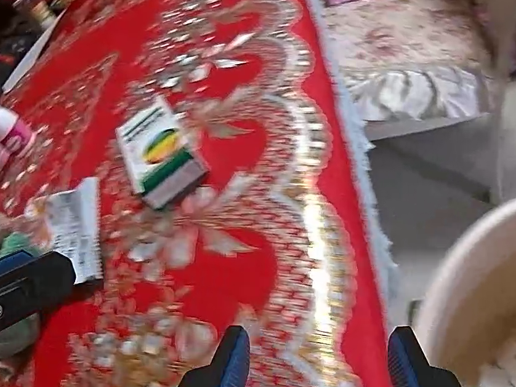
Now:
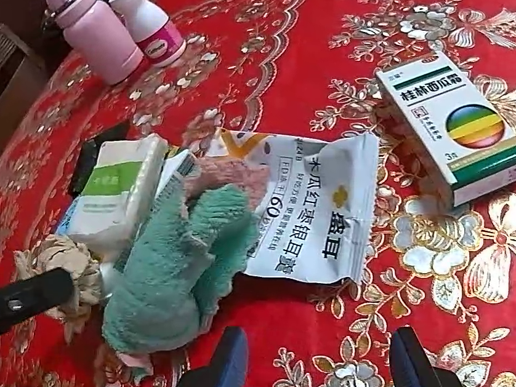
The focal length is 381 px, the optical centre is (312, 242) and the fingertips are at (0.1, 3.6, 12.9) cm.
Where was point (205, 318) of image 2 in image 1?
[32, 325]
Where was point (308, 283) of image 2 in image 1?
[73, 286]
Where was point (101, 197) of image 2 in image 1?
out of view
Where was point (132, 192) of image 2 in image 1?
out of view
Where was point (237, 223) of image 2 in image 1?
[25, 255]
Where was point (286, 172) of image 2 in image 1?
[63, 217]
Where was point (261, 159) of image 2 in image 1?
[50, 212]
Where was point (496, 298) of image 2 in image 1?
[184, 265]
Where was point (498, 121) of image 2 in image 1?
[175, 136]
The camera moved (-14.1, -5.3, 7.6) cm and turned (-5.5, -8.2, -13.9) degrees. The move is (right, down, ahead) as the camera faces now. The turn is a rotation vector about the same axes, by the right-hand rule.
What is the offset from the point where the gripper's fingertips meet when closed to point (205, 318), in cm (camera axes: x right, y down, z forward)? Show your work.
In image 1: (32, 325)
Lens distortion: too large to triangulate
Estimated depth ≈ 20.4 cm
Right of the camera ≈ -6.0 cm
Down from the camera ≈ 4.3 cm
From the fingertips = (right, down, depth) - fingertips = (-6.0, 4.3, 20.4) - (0.1, 3.6, 12.9) = (-6.1, 0.7, 7.5) cm
Between the fingers? no
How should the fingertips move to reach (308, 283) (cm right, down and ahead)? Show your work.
In image 1: (73, 286)
Lens distortion: too large to triangulate
Estimated depth ≈ 19.3 cm
Right of the camera = (x - centre x) · depth / focal length = (308 - 312) · 19.3 / 381 = -0.2 cm
Down from the camera = (y - centre y) · depth / focal length = (283 - 242) · 19.3 / 381 = 2.1 cm
From the fingertips = (right, down, depth) - fingertips = (-0.2, 2.1, 19.3) - (0.1, 3.6, 12.9) = (-0.3, -1.5, 6.4) cm
Between the fingers? no
